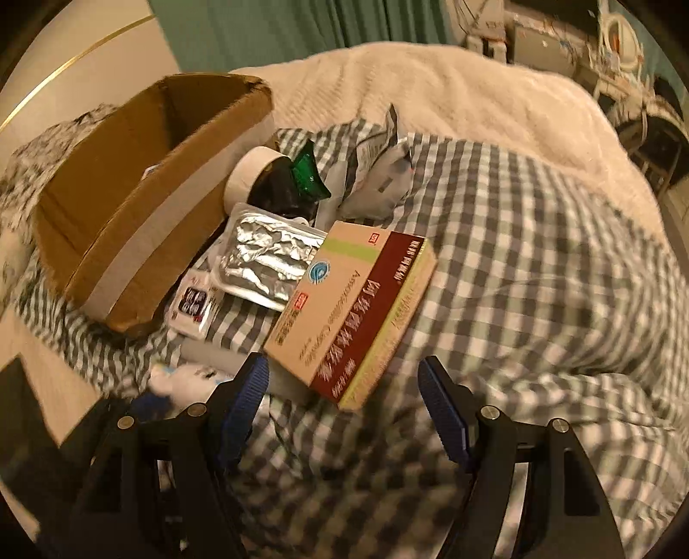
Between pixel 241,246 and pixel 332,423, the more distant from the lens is pixel 241,246.
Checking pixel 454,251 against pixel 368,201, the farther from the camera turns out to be pixel 368,201.
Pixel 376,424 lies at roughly 5.5 inches from the camera.
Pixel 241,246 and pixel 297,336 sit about 3.3 inches from each other.
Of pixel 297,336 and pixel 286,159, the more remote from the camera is pixel 286,159.
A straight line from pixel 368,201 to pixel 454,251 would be 3.2 inches long.
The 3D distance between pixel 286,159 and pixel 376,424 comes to 9.4 inches.
